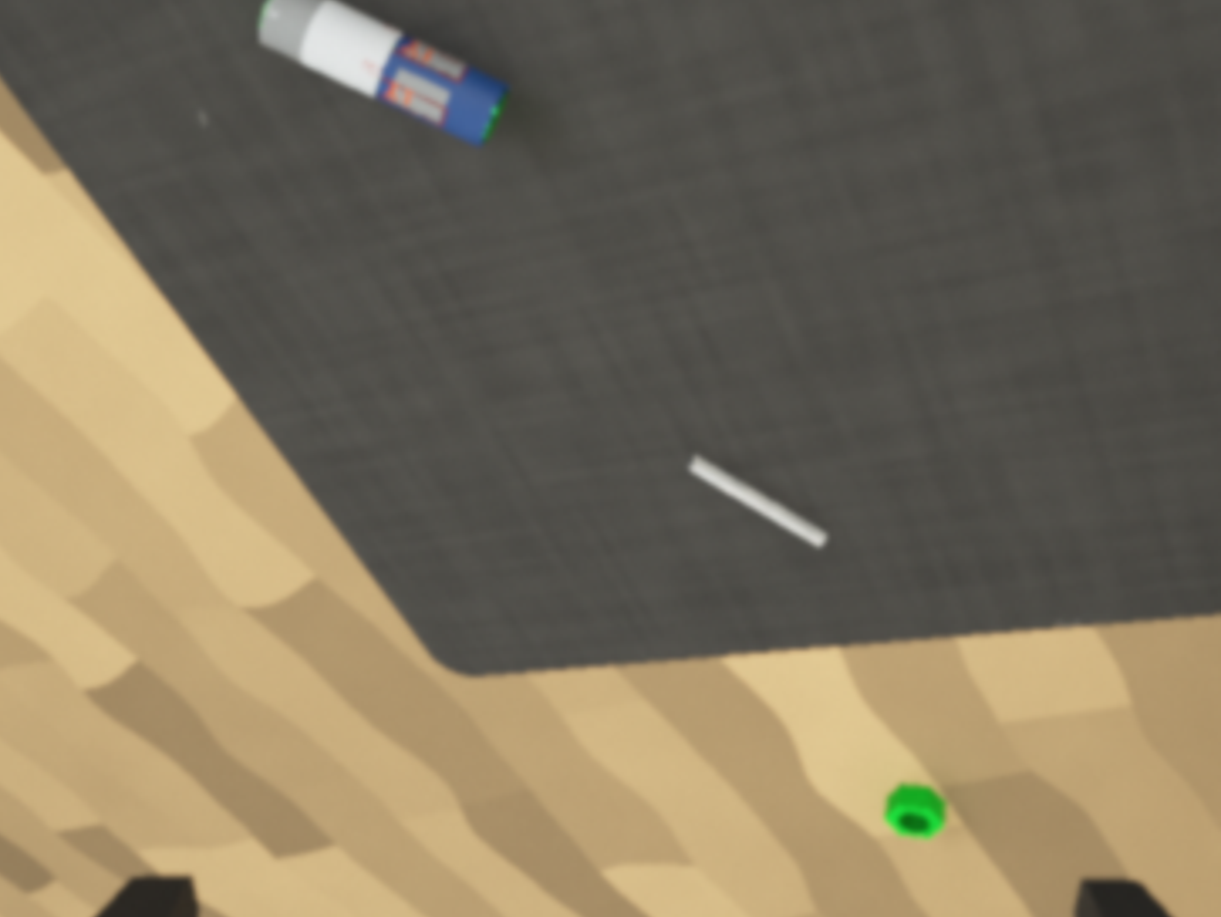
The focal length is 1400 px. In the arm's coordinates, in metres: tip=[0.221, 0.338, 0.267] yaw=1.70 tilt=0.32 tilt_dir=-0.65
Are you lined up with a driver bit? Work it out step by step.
Driver bit: at (757, 500)
Where the gripper would land: (862, 40)
Gap right in the image: about -0.012 m
Gap up in the image: about -0.129 m
Image right, in the arm's axes = (cos(yaw), sin(yaw)) = (cos(1.70), sin(1.70)) = (-0.129, 0.992)
Image up, in the arm's axes = (-sin(yaw), cos(yaw)) = (-0.992, -0.129)
Move = gap right * image right + gap up * image up = -0.012 * (-0.129, 0.992) + (-0.129) * (-0.992, -0.129) = (0.130, 0.005) m
Target = tip + move = (0.221, 0.338) + (0.130, 0.005) = (0.351, 0.343) m
Distance to move = sqrt(0.130^2 + 0.005^2) = 0.130 m
Lined up (within 0.02 m)? 0.130 >= 0.02, so no
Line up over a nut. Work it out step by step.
Nut: at (915, 810)
Where the gripper would land: (862, 40)
Gap right in the image: about 0.045 m
Gap up in the image: about -0.245 m
Image right, in the arm's axes = (cos(yaw), sin(yaw)) = (cos(1.70), sin(1.70)) = (-0.129, 0.992)
Image up, in the arm's axes = (-sin(yaw), cos(yaw)) = (-0.992, -0.129)
Move = gap right * image right + gap up * image up = 0.045 * (-0.129, 0.992) + (-0.245) * (-0.992, -0.129) = (0.237, 0.076) m
Target = tip + move = (0.221, 0.338) + (0.237, 0.076) = (0.458, 0.414) m
Distance to move = sqrt(0.237^2 + 0.076^2) = 0.249 m
Lined up before moving (within 0.02 m)? 0.249 >= 0.02, so no
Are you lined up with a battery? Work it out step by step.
Battery: at (382, 62)
Where the gripper would land: (862, 40)
Gap right in the image: about -0.095 m
Gap up in the image: about -0.011 m
Image right, in the arm's axes = (cos(yaw), sin(yaw)) = (cos(1.70), sin(1.70)) = (-0.129, 0.992)
Image up, in the arm's axes = (-sin(yaw), cos(yaw)) = (-0.992, -0.129)
Move = gap right * image right + gap up * image up = -0.095 * (-0.129, 0.992) + (-0.011) * (-0.992, -0.129) = (0.023, -0.093) m
Target = tip + move = (0.221, 0.338) + (0.023, -0.093) = (0.244, 0.245) m
Distance to move = sqrt(0.023^2 + (-0.093)^2) = 0.096 m
Lined up (within 0.02 m)? 0.096 >= 0.02, so no
